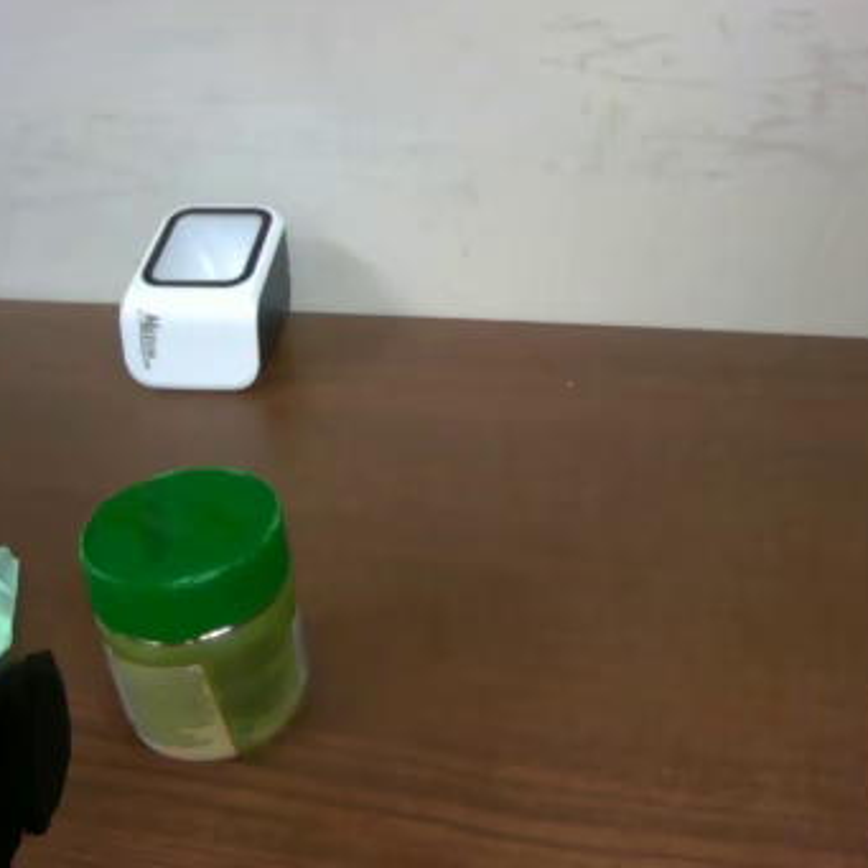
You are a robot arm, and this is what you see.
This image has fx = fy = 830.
- Can I get the width of the green-lidded jar (cm)?
- 6.0 centimeters
- i need the depth for the green-lidded jar
Report lengths in cm.
- 26.4 centimeters
- Along its longest axis, how long is the green-lidded jar (cm)?
- 10.0 centimeters
